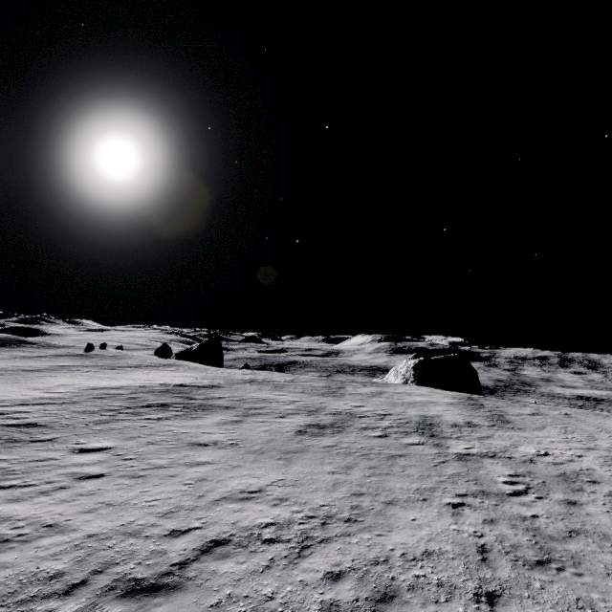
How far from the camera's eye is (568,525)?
9586 mm

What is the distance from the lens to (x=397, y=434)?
1916 cm

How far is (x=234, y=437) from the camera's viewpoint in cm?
1655

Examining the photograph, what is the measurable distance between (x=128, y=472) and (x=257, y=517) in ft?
19.0

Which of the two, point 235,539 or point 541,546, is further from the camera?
point 541,546

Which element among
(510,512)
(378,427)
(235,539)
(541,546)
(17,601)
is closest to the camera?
(17,601)

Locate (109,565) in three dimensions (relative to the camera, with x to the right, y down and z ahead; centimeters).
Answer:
(-430, 569, 670)

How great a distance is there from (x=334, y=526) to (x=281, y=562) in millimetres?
2146

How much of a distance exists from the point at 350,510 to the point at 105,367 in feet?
142

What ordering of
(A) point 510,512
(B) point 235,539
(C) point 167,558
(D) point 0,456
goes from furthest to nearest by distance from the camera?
(D) point 0,456
(A) point 510,512
(B) point 235,539
(C) point 167,558

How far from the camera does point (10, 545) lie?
716 cm

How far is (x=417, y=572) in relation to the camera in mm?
7094

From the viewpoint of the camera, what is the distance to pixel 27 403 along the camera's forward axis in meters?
20.7

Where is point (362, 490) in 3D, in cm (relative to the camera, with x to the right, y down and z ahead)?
(208, 673, 1119)

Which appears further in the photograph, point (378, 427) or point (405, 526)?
point (378, 427)

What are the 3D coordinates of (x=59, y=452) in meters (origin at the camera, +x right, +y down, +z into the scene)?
(-10.42, 6.21, 12.95)

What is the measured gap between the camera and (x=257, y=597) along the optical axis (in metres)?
6.11

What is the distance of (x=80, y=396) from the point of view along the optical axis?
2378 cm

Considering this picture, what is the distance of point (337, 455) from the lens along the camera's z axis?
14727mm

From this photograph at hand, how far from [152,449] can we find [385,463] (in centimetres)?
1069

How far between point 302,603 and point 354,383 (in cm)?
3595

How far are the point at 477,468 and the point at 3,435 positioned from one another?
2237cm
